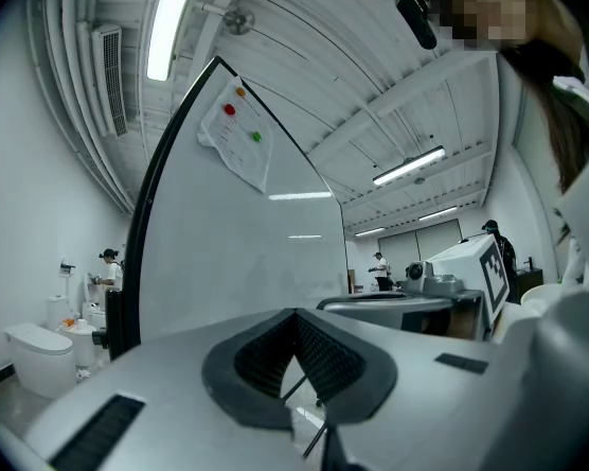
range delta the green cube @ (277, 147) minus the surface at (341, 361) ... No green cube in this image
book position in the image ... Not in view
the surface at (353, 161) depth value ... 237.3 cm
